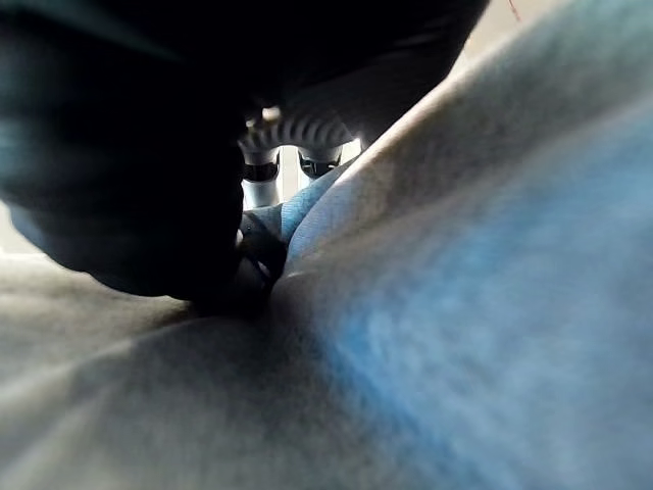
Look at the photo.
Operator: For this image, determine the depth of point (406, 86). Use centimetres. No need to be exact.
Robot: Estimated at 7 cm.
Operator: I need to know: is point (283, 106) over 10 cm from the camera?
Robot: No.
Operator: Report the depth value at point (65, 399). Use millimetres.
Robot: About 61 mm.
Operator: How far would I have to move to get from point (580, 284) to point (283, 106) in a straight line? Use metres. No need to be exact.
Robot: Straight line: 0.06 m.
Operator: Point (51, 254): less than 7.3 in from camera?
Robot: Yes.
